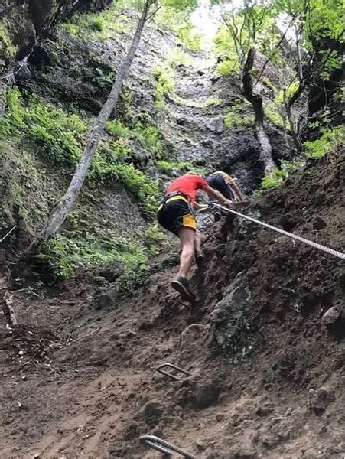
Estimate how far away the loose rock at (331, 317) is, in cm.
362.1
